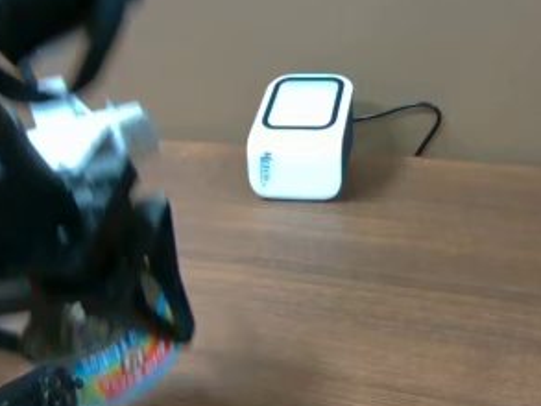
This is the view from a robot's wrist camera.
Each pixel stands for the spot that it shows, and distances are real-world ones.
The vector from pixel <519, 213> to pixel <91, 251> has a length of 38 centimeters.
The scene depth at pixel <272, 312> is 42 centimeters.
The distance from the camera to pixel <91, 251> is 25 centimeters.
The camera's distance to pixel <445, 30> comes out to 57 centimeters.
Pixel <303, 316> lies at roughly 41 centimeters from the camera.
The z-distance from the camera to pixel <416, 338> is 37 centimeters.
